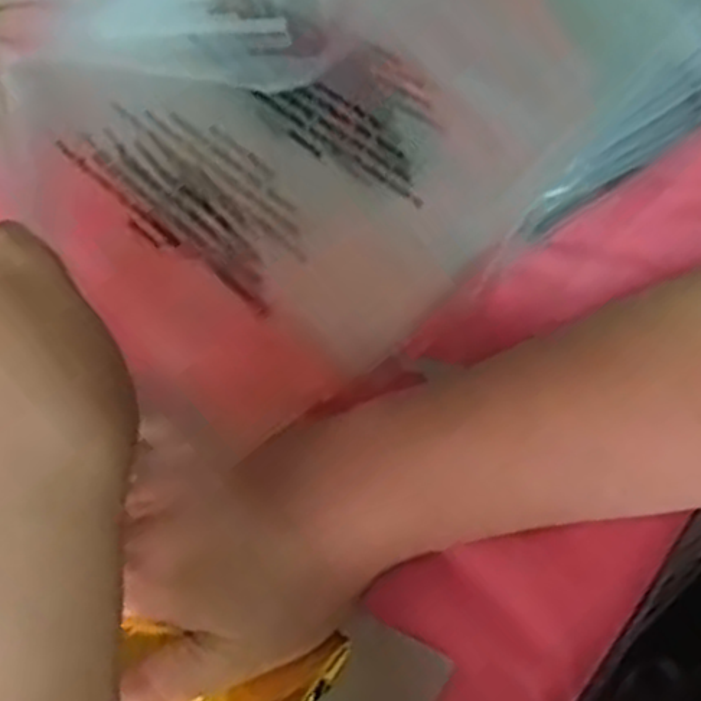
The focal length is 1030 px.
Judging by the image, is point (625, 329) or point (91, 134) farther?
point (91, 134)

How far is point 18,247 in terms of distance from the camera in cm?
31.5

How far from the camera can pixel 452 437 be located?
32.6cm

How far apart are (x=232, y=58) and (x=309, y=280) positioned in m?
0.12

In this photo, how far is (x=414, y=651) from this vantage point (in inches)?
13.24

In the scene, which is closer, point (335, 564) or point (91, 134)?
point (335, 564)

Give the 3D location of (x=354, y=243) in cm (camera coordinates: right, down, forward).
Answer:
(0.3, -4.0, 39.0)

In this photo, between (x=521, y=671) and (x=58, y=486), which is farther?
(x=521, y=671)

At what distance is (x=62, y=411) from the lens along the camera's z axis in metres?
0.29

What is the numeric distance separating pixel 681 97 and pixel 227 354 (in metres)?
0.20

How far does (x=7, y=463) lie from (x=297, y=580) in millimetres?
91

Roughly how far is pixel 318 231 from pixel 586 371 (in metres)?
0.13

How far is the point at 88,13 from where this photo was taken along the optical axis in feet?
1.50

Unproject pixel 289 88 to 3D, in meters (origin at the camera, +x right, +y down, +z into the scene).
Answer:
(-0.023, -0.107, 0.431)

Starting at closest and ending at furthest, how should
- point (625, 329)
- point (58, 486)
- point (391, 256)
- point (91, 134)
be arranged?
1. point (58, 486)
2. point (625, 329)
3. point (391, 256)
4. point (91, 134)

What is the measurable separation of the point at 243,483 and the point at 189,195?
5.11 inches

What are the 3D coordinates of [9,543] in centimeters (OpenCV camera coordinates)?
(-8.1, 4.7, 27.0)

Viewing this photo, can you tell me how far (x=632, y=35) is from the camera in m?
0.40

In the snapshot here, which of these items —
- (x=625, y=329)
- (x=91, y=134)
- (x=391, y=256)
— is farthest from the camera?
(x=91, y=134)

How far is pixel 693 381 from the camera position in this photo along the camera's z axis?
0.980 feet

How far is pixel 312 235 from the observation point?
395 millimetres

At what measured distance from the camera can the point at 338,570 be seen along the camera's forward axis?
0.32 metres

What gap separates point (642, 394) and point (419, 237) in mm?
116
